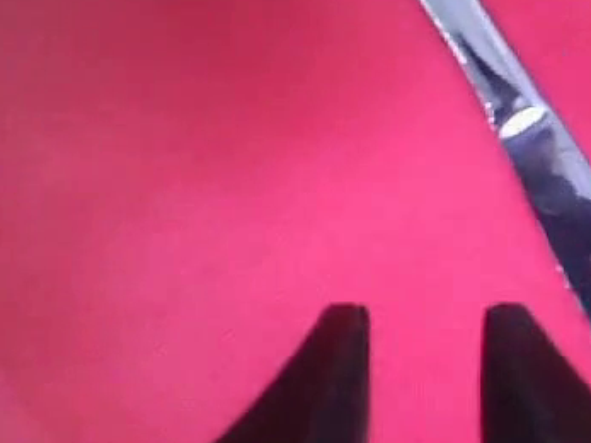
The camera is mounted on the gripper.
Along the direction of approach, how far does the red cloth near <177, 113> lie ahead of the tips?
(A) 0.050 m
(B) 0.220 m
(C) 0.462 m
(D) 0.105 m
A
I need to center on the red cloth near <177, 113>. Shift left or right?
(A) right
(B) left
B
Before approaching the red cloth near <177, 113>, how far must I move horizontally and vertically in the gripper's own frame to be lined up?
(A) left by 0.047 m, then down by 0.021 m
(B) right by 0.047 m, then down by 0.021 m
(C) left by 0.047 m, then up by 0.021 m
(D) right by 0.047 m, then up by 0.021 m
C
